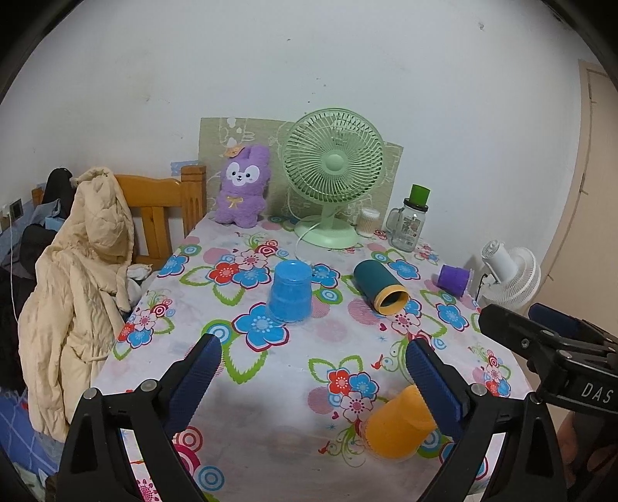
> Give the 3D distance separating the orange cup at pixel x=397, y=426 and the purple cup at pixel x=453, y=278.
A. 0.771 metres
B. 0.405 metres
B
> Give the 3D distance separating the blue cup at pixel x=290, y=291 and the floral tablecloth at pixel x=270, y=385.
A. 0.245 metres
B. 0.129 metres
B
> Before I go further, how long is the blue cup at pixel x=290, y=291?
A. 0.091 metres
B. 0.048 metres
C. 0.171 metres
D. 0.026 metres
A
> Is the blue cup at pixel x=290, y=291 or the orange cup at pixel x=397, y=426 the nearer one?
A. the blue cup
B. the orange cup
B
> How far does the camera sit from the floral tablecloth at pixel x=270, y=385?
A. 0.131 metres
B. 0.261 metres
B
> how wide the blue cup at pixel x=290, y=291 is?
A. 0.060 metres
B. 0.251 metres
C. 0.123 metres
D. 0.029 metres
A
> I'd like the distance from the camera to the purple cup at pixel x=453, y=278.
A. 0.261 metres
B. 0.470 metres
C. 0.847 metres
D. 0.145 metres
B
